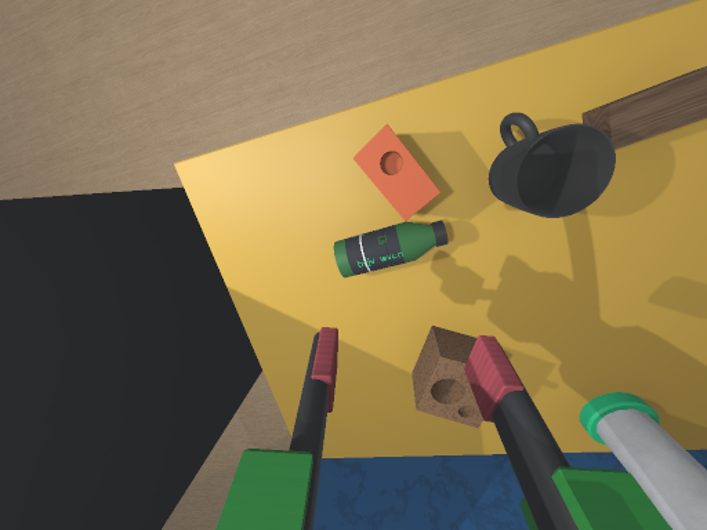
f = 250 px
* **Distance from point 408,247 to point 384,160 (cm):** 10
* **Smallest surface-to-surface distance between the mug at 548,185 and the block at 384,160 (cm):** 6
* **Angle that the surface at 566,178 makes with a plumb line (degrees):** 4
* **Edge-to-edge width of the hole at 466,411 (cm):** 2
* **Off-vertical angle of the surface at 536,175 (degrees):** 90
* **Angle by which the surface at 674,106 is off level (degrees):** 0
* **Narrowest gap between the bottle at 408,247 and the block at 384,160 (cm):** 1
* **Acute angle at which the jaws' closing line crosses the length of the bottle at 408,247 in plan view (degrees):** 20
